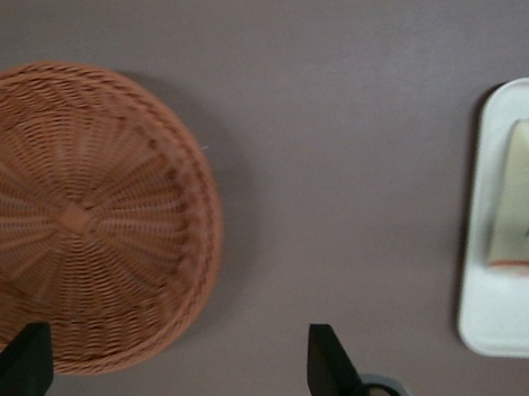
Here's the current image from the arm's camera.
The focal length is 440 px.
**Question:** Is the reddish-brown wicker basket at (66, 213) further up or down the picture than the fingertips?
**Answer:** up

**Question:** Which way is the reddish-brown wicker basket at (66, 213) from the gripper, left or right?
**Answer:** left

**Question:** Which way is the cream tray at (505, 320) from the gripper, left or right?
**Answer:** right

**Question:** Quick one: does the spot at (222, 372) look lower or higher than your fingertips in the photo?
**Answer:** lower

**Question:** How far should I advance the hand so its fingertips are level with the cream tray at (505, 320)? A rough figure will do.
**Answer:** 25 cm

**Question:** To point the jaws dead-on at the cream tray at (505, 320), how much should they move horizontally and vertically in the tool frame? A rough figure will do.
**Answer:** right by 30 cm / down by 12 cm

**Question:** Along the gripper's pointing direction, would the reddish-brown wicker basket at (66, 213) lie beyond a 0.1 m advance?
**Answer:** yep

